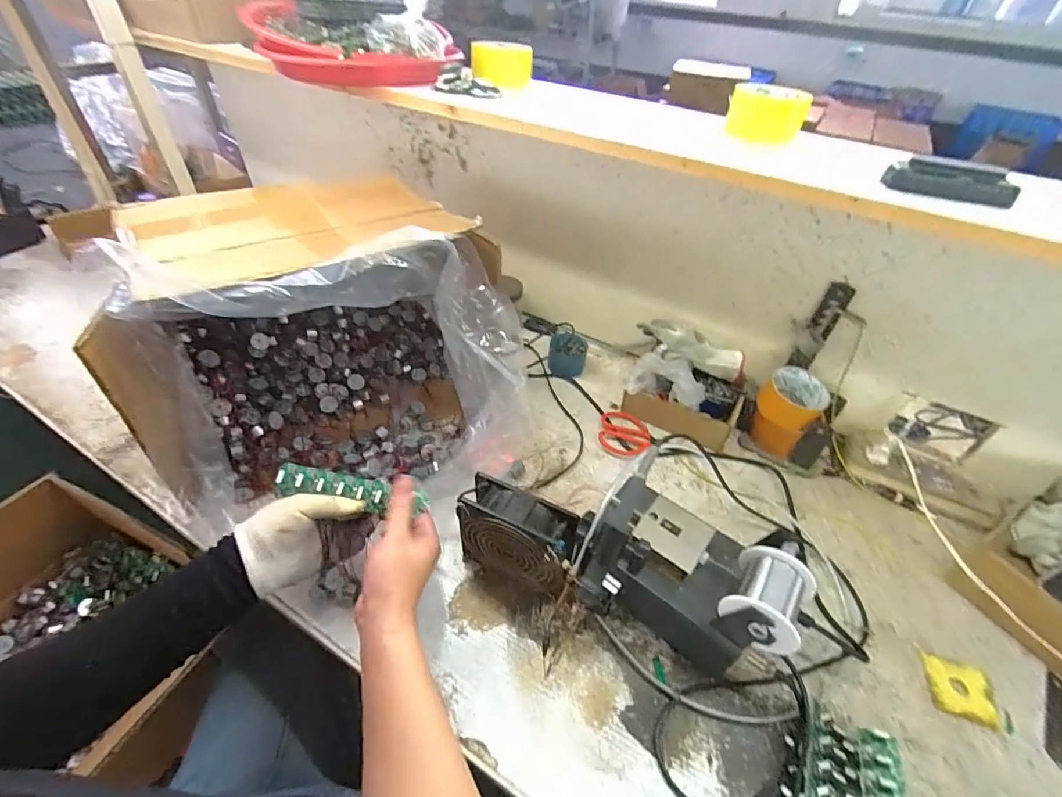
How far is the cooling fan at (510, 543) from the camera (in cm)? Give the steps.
Edge pixels: (455, 509), (572, 557)
Real size ≈ 13.4 cm
Size in pixels = √((572 - 455)² + (557 - 509)²) = 126 px
Focal length ≈ 460 px
Depth = focal length · real size / size in pixels = 460 · 13.4 / 126 = 48.9 cm
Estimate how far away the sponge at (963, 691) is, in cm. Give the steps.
Edge pixels: (921, 653), (1005, 730)
Real size ≈ 11.5 cm
Size in pixels = √((1005 - 921)² + (730 - 653)²) = 114 px
Depth = focal length · real size / size in pixels = 460 · 11.5 / 114 = 46.4 cm
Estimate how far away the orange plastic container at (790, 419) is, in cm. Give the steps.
Edge pixels: (812, 375), (755, 447)
Real size ≈ 13.6 cm
Size in pixels = √((812 - 755)² + (447 - 375)²) = 92 px
Depth = focal length · real size / size in pixels = 460 · 13.6 / 92 = 68.0 cm
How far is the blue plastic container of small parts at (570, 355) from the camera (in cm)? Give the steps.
Edge pixels: (567, 331), (567, 379)
Real size ≈ 8.3 cm
Size in pixels = 379 - 331 = 48 px
Depth = focal length · real size / size in pixels = 460 · 8.3 / 48 = 79.5 cm
